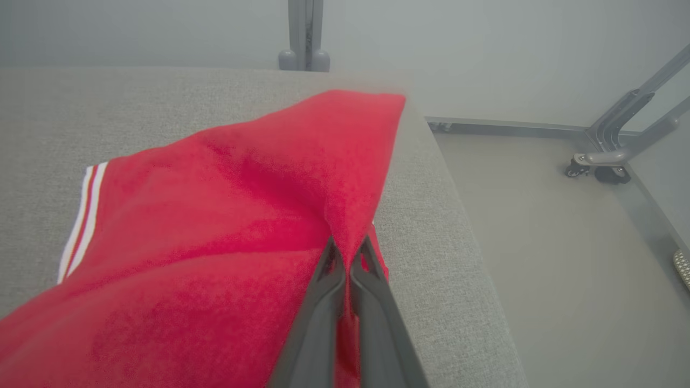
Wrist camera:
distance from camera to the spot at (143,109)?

Estimated at 0.255 m.

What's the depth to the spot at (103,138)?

It's about 0.229 m away.

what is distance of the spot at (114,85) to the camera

That's 0.268 m.

